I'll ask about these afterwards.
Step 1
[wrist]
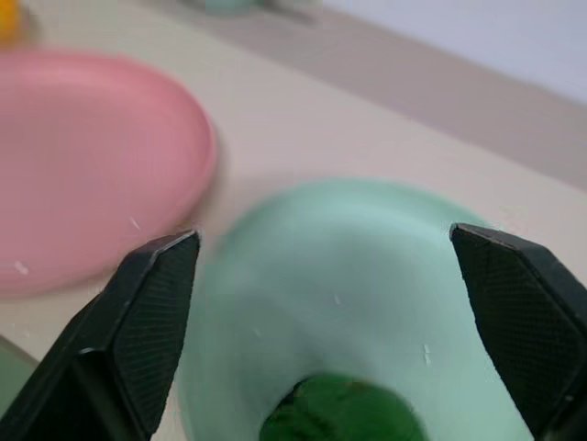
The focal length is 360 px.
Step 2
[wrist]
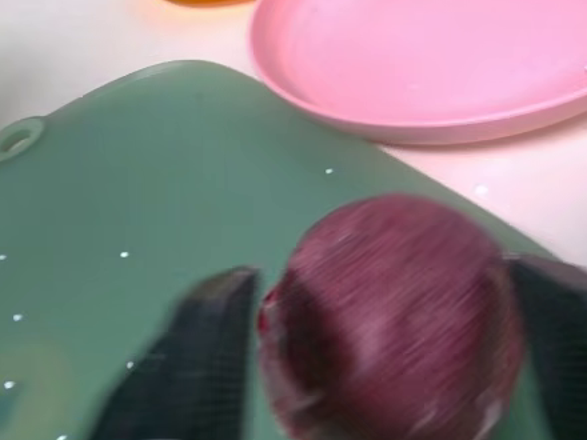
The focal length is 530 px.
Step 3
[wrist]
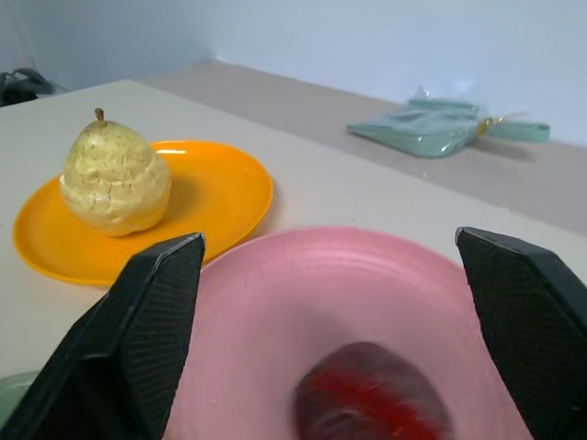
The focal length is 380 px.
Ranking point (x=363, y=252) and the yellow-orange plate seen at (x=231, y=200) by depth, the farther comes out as the yellow-orange plate seen at (x=231, y=200).
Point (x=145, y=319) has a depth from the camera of 64 mm.
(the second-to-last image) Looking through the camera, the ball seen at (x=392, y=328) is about 89 mm away.
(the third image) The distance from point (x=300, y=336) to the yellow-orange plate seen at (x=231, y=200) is 148 mm.
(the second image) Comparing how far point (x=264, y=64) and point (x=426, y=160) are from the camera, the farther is point (x=264, y=64).
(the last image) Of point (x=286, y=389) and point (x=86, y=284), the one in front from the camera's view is point (x=286, y=389).
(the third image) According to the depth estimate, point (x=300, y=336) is 209 mm from the camera.
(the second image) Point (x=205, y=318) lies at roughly 80 mm from the camera.
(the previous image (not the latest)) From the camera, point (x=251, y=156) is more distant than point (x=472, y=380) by 134 mm.
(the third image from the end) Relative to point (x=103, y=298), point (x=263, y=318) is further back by 101 mm.
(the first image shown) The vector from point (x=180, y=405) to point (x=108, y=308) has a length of 94 mm.
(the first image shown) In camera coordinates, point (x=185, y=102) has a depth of 243 mm.
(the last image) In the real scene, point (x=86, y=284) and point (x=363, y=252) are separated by 177 mm, point to point.
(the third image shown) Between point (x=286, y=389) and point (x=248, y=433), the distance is 27 mm.
